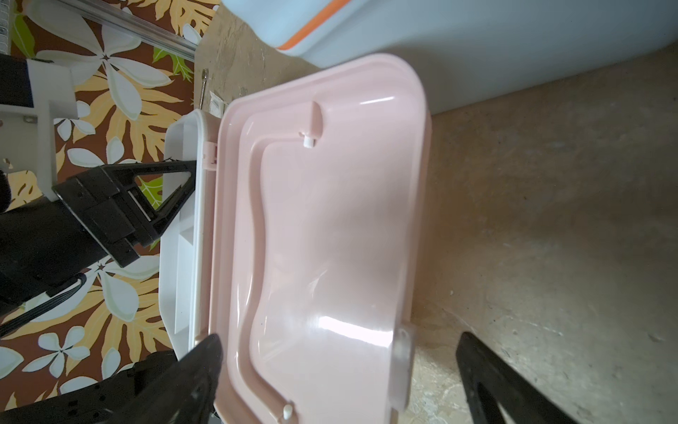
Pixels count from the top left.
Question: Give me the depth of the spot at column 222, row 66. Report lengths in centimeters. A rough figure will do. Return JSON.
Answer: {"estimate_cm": 53}

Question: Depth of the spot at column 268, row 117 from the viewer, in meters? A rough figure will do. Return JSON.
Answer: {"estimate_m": 0.15}

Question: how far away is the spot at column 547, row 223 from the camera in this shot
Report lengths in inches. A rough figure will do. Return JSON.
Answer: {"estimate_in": 5}

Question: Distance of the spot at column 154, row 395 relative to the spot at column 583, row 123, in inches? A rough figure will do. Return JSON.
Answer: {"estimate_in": 8}

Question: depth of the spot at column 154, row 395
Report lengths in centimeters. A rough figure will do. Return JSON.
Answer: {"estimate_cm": 7}

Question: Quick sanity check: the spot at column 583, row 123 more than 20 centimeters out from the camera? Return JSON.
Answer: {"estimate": false}

